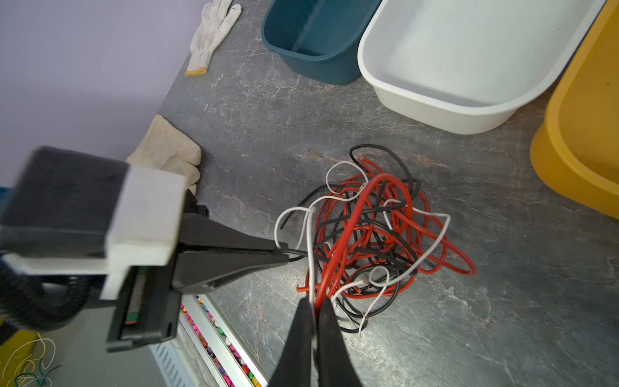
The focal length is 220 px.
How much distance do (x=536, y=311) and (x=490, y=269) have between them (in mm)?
39

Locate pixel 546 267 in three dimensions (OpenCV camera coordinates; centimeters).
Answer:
(19.3, 6.3, 17.9)

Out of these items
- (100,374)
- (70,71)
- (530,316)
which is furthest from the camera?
(70,71)

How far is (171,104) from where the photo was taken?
0.50m

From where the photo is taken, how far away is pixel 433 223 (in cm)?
22.0

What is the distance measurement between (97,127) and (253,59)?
408mm

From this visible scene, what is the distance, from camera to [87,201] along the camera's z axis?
7.1cm

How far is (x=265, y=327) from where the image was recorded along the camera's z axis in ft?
0.90

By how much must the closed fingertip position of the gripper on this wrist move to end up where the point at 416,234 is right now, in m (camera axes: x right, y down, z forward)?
(0.106, -0.004, 0.127)

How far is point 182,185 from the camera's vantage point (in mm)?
100

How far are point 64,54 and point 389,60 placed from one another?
60.0 cm

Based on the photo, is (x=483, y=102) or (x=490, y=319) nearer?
(x=490, y=319)

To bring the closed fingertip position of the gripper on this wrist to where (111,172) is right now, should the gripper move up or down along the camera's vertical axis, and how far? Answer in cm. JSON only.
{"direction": "up", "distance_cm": 5.5}

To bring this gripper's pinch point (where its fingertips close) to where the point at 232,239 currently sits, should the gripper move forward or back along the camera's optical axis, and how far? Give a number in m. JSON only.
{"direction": "forward", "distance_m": 0.065}

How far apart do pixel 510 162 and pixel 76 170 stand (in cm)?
29.8

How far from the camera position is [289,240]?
288mm

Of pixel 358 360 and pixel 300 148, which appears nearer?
pixel 358 360

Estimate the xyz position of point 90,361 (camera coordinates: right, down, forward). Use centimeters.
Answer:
(-41.7, 30.8, 40.7)

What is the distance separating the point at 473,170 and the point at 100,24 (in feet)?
2.26

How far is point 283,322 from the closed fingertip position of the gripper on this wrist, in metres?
0.20

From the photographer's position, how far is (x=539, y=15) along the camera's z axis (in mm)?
217

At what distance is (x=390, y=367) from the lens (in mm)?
210

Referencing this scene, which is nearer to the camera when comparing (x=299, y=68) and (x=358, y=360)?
(x=358, y=360)

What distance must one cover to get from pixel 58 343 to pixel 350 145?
0.72 metres

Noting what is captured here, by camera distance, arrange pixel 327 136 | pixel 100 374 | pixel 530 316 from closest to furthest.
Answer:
pixel 530 316 < pixel 327 136 < pixel 100 374

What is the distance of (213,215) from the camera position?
360 millimetres

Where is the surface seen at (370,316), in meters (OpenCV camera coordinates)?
(0.060, 0.128, 0.226)
